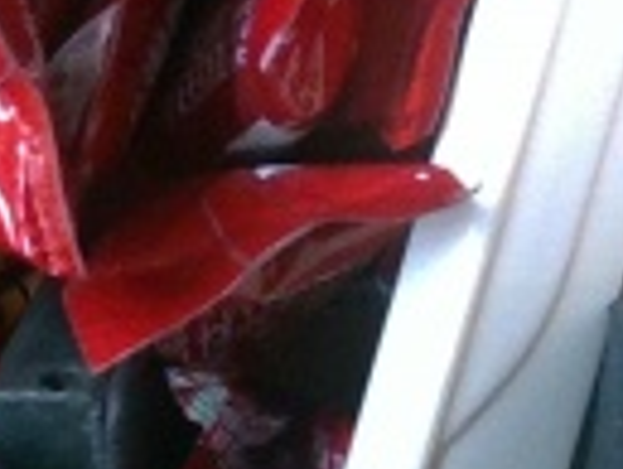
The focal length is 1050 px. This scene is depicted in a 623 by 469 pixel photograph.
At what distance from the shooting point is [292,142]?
0.085m

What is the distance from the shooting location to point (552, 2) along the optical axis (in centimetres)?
7.4

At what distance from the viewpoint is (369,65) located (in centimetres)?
8.4

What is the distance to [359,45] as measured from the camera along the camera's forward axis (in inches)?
3.32

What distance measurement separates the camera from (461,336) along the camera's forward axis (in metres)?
0.075

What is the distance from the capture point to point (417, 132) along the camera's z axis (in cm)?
8.1

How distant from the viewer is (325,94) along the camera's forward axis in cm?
8.2

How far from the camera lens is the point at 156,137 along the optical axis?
87 mm
